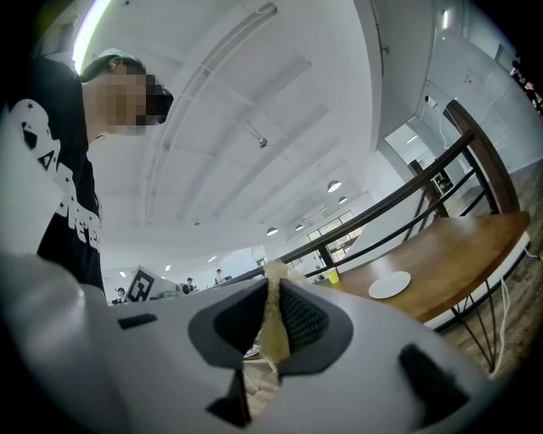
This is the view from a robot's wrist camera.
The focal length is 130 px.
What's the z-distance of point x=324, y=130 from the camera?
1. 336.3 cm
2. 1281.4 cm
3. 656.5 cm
1
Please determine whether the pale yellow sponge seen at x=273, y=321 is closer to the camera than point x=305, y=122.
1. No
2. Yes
2
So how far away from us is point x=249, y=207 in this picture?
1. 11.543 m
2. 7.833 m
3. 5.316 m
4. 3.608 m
3
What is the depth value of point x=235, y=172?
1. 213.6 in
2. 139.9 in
2
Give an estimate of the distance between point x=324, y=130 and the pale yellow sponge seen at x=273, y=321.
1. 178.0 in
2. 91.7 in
1
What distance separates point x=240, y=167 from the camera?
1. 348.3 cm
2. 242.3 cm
1
